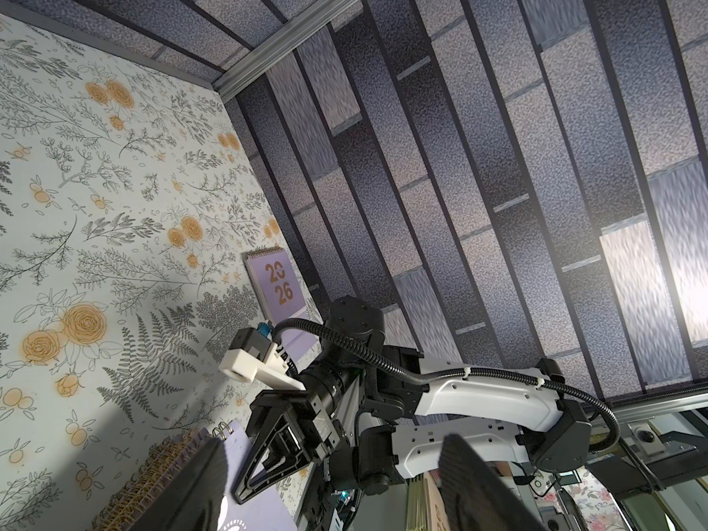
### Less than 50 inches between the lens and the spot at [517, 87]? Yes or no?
Yes

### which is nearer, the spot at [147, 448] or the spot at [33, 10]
The spot at [147, 448] is the nearer one.

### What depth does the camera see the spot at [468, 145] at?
27.8 inches from the camera.

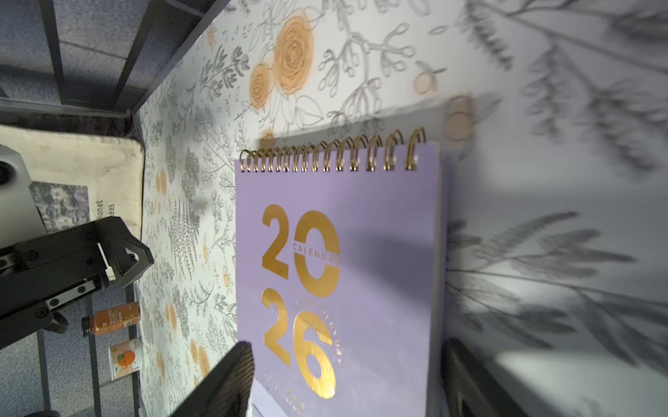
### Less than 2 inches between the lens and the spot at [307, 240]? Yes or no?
No

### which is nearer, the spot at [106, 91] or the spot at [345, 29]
The spot at [345, 29] is the nearer one.

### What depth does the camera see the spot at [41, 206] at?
20.2 inches from the camera.

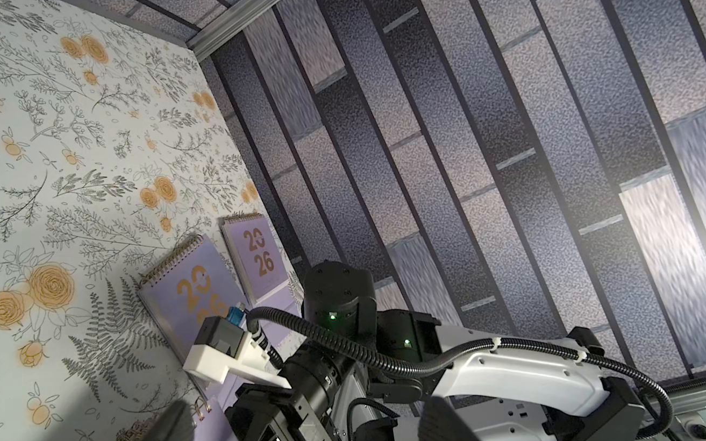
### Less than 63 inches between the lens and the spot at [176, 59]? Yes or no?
Yes

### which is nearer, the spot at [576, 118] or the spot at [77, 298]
The spot at [77, 298] is the nearer one.

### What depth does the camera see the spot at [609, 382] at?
16.5 inches from the camera.

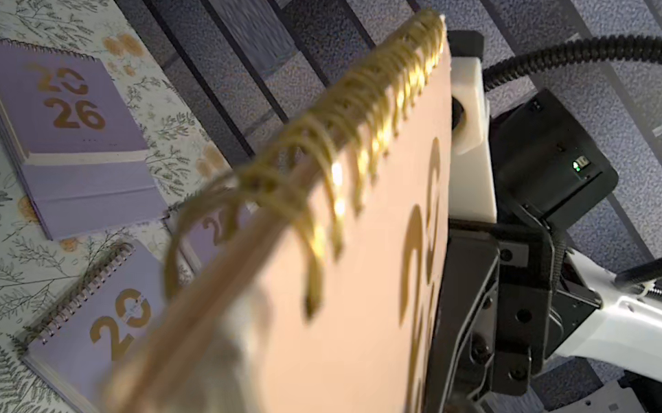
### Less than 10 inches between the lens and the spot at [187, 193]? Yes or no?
No

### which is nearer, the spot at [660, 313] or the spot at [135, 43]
The spot at [660, 313] is the nearer one.

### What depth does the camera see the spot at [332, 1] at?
27.3 inches from the camera.

